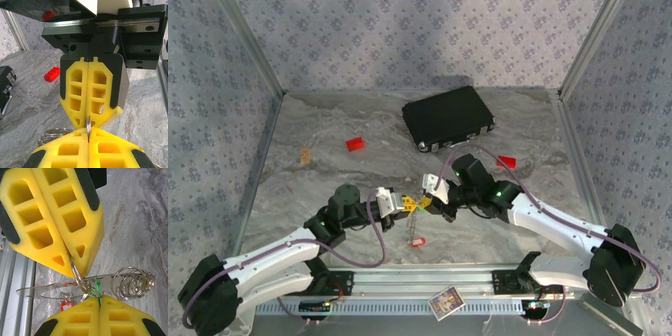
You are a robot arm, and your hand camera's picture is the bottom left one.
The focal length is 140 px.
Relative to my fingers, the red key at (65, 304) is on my left.
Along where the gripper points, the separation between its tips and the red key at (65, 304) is 4.4 inches.
